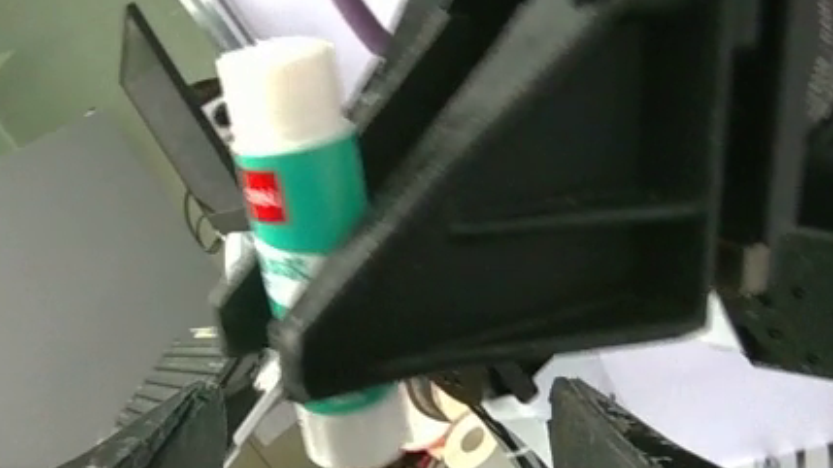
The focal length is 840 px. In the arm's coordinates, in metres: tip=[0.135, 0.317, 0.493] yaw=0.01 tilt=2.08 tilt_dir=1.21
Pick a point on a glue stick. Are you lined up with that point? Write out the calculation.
Glue stick: pixel (282, 90)
Where the gripper would land if lowered vertically: (385, 392)
Gap right in the image ≈ 0.017 m, ignoring height (the point only appears left of the landing spot because of the viewpoint)
Gap up in the image ≈ -0.009 m, ignoring height (the point only appears above the landing spot because of the viewpoint)
Image right, in the arm's axes = (cos(yaw), sin(yaw)) = (cos(0.01), sin(0.01)) = (1.000, 0.010)
Image up, in the arm's axes = (-sin(yaw), cos(yaw)) = (-0.010, 1.000)
Move = gap right × image right + gap up × image up = 0.017 × (1.000, 0.010) + (-0.009) × (-0.010, 1.000) = (0.017, -0.009) m
Goal = tip + move = (0.135, 0.317) + (0.017, -0.009) = (0.152, 0.308) m
Distance to move = √(0.017² + (-0.009)²) = 0.019 m
Lined up (within 0.02 m)? 0.019 < 0.02, so yes
